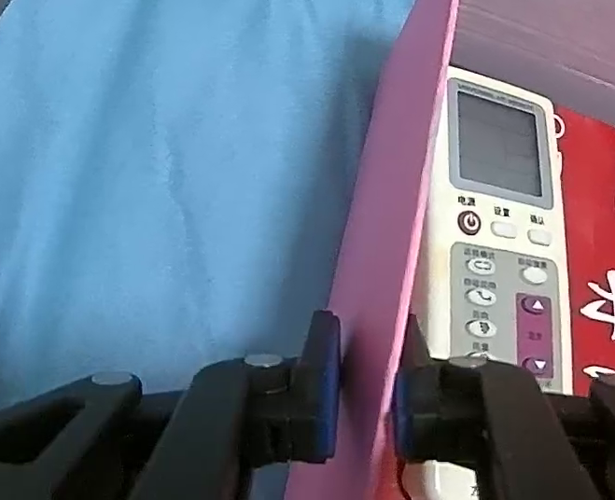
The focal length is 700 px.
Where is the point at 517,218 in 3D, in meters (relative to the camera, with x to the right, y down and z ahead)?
(0.069, -0.010, 0.223)

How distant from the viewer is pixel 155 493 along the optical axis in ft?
0.233

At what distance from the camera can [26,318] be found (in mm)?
216

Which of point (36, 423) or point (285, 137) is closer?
point (36, 423)

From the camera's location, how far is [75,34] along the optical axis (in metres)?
0.256

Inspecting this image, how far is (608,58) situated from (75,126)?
19.8cm

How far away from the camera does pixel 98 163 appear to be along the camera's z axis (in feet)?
0.792

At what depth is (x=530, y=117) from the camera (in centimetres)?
23.7

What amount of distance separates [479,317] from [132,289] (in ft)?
0.368

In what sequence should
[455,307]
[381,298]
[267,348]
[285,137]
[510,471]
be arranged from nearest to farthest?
[510,471], [381,298], [455,307], [267,348], [285,137]

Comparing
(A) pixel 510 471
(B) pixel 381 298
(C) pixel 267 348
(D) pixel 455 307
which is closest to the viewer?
(A) pixel 510 471

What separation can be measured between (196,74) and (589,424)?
0.703 ft

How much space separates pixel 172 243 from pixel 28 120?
0.072m

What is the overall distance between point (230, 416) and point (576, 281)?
7.17 inches

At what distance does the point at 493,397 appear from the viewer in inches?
3.60

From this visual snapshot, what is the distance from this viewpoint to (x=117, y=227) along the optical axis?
235 millimetres

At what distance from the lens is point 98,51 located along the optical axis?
0.257 metres

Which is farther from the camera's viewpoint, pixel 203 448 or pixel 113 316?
pixel 113 316

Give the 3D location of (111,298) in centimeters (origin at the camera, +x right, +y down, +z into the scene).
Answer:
(-6.5, 1.7, 22.6)

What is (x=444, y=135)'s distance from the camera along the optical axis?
0.224m

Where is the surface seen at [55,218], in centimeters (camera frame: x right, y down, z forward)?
(-8.7, -0.9, 23.1)

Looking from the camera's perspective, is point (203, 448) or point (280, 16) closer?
point (203, 448)

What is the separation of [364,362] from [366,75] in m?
0.170
